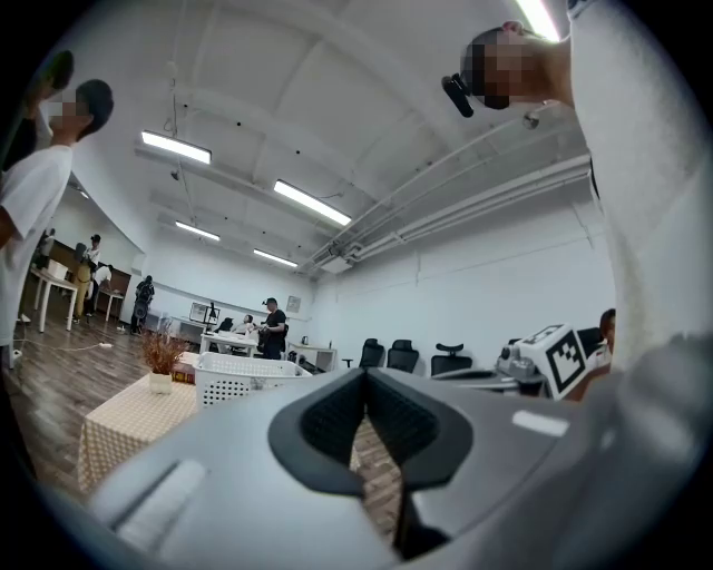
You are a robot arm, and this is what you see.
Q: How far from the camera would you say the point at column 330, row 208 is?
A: Roughly 7.4 ft
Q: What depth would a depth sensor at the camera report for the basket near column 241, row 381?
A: Roughly 1.2 ft
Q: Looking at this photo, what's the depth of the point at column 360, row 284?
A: Roughly 12.8 ft
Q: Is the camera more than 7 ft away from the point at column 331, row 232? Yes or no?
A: Yes
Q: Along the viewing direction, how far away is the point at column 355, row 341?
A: Roughly 11.4 ft
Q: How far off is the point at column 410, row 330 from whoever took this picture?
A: Roughly 8.5 ft
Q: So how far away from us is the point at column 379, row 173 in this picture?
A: Roughly 8.1 ft
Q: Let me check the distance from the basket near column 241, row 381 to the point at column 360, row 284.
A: Roughly 11.7 ft
